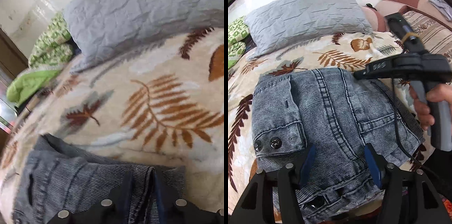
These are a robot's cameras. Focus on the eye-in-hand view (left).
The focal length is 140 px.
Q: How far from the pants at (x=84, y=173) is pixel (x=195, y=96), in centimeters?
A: 17.0 cm
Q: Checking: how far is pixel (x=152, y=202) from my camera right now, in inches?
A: 3.7 in
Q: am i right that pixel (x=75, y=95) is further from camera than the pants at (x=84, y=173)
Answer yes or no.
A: Yes
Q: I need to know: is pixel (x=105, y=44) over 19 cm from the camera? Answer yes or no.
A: Yes
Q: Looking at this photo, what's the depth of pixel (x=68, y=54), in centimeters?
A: 61.5 cm
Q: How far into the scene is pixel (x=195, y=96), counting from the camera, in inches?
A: 6.7 in
